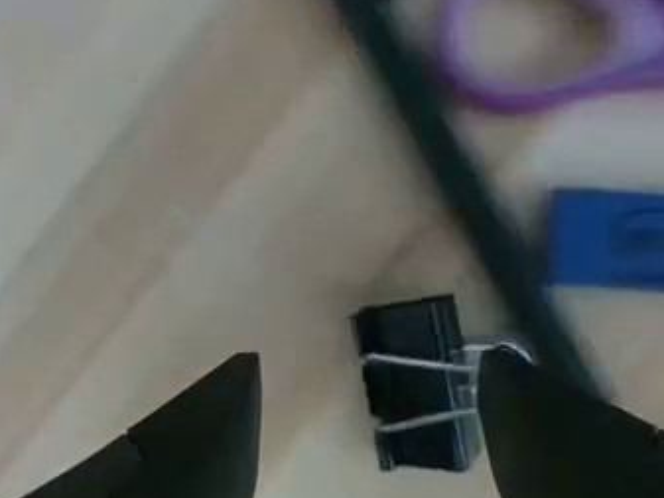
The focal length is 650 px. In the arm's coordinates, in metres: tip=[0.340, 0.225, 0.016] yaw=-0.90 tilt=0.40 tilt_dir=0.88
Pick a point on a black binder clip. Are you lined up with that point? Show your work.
Black binder clip: at (412, 382)
Going straight down, the gripper lands at: (386, 377)
Gap right in the picture ≈ 0.006 m
Gap up in the picture ≈ -0.001 m
Picture right, in the arm's axes = (cos(yaw), sin(yaw)) = (cos(-0.90), sin(-0.90)) = (0.622, -0.783)
Picture up, in the arm's axes = (-sin(yaw), cos(yaw)) = (0.783, 0.622)
Move = gap right · picture right + gap up · picture up = 0.006 · (0.622, -0.783) + (-0.001) · (0.783, 0.622) = (0.003, -0.005) m
New position = tip + move = (0.340, 0.225) + (0.003, -0.005) = (0.343, 0.220) m
Distance to move = √(0.003² + (-0.005)²) = 0.006 m
Lined up (within 0.02 m)? 0.006 < 0.02, so yes
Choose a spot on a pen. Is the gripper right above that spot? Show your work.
Pen: at (434, 160)
Going straight down, the gripper lands at: (386, 377)
Gap right in the picture ≈ 0.009 m
Gap up in the picture ≈ 0.044 m
Picture right, in the arm's axes = (cos(yaw), sin(yaw)) = (cos(-0.90), sin(-0.90)) = (0.622, -0.783)
Picture up, in the arm's axes = (-sin(yaw), cos(yaw)) = (0.783, 0.622)
Move = gap right · picture right + gap up · picture up = 0.009 · (0.622, -0.783) + 0.044 · (0.783, 0.622) = (0.040, 0.020) m
New position = tip + move = (0.340, 0.225) + (0.040, 0.020) = (0.380, 0.245) m
Distance to move = √(0.040² + 0.020²) = 0.045 m
Lined up (within 0.02 m)? 0.045 ≥ 0.02, so no
